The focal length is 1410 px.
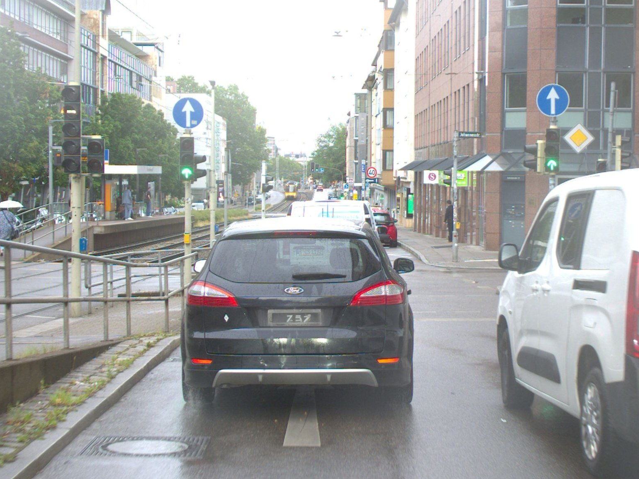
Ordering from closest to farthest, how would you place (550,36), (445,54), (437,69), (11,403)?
(11,403) → (550,36) → (445,54) → (437,69)

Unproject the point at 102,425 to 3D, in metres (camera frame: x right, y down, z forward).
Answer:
(-1.57, 1.33, 10.20)

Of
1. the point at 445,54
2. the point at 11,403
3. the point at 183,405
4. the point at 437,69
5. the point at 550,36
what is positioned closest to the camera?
the point at 11,403

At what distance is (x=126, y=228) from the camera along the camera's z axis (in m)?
64.7

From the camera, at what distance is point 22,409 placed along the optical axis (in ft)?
32.6

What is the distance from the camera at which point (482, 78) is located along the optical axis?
52.0 m

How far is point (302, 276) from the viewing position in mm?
10035

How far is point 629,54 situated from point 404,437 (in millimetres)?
37331

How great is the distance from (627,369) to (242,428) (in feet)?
10.7

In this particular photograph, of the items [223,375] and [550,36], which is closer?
[223,375]

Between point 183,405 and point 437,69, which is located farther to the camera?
point 437,69

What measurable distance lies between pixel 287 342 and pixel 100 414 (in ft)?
4.77

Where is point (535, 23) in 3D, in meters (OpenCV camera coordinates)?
(7.04, -6.99, 45.98)

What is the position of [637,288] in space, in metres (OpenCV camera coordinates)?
(1.71, 0.26, 7.55)

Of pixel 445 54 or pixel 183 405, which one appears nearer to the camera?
pixel 183 405

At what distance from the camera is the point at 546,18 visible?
45312 millimetres

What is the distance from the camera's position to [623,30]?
148ft

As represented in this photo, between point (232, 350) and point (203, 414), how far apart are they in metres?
0.71

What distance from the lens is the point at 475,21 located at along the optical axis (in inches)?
2172

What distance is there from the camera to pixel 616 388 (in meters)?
7.70

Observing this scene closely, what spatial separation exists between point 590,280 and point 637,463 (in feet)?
4.42

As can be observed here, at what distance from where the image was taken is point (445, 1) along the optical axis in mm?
71174

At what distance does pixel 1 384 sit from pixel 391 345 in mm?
2683
